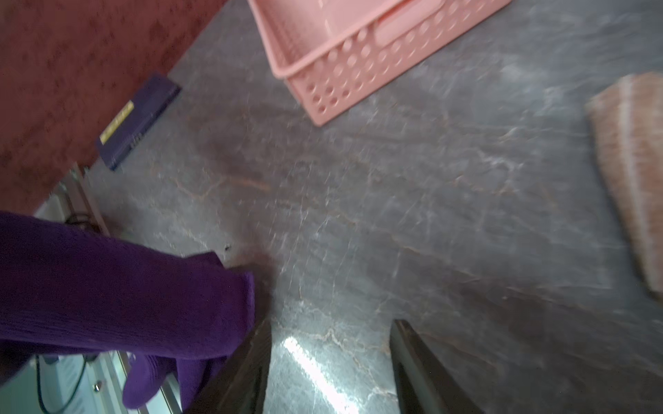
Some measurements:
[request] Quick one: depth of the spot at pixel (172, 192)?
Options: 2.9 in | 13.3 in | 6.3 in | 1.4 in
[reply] 13.3 in
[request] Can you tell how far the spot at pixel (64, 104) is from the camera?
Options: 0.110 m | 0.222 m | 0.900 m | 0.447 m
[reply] 0.447 m
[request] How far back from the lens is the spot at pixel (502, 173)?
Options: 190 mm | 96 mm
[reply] 190 mm
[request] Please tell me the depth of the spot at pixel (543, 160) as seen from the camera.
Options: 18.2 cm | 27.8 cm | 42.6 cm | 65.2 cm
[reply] 18.2 cm
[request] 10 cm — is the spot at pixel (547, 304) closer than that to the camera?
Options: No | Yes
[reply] No
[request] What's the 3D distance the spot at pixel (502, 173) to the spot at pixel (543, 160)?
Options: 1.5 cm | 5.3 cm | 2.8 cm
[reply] 2.8 cm
